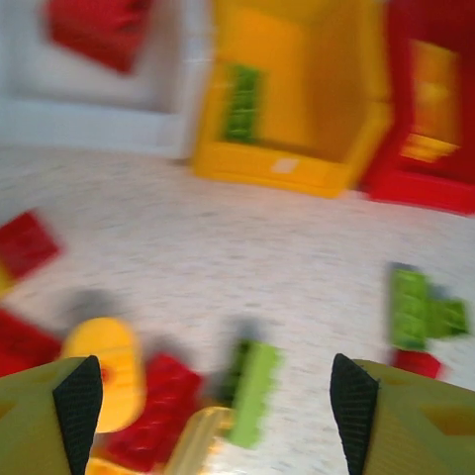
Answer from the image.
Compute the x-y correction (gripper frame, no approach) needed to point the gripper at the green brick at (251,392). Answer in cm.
right by 2.2 centimetres, down by 12.4 centimetres
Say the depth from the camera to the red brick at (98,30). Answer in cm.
24.9 centimetres
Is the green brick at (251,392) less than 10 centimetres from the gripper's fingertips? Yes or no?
no
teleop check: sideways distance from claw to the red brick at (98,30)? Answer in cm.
left by 7.9 centimetres
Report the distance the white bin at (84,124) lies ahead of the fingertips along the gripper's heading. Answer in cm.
16.7 centimetres
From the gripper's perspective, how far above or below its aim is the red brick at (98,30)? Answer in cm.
up by 8.0 centimetres
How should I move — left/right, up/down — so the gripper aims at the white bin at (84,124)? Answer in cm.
left by 8.1 centimetres, up by 2.8 centimetres
